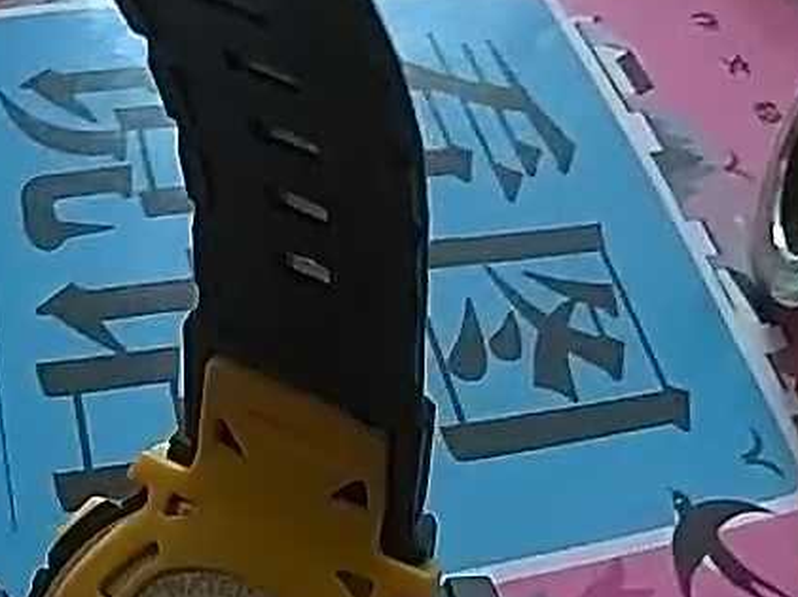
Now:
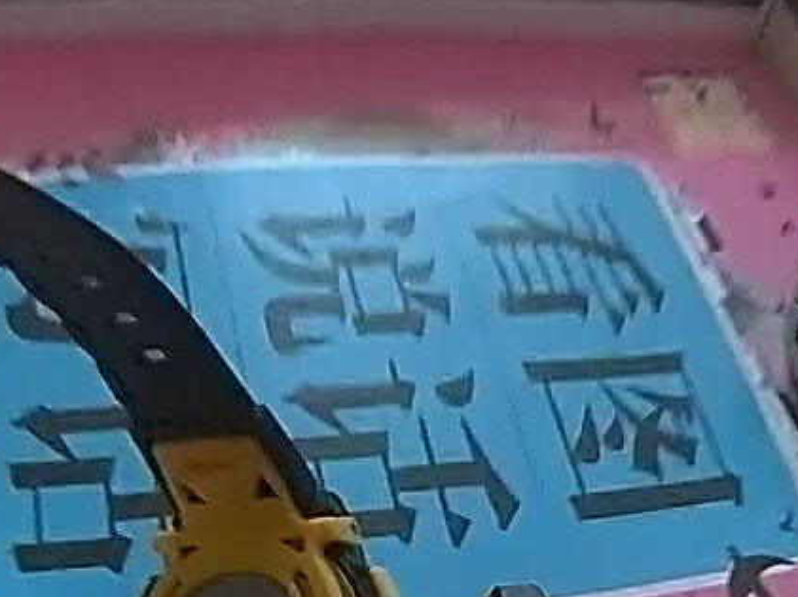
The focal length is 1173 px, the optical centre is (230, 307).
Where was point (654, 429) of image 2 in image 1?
[564, 329]
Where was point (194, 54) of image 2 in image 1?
out of view
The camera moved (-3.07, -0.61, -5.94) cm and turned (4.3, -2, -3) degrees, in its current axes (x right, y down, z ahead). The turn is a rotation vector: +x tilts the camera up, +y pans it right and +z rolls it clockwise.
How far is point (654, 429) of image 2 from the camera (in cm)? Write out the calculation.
In image 1: (564, 329)
Lens distortion: too large to triangulate
Depth ≈ 22.1 cm
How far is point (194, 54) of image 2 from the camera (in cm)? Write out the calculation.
In image 1: out of view, so can't triangulate
Depth ≈ 28.4 cm
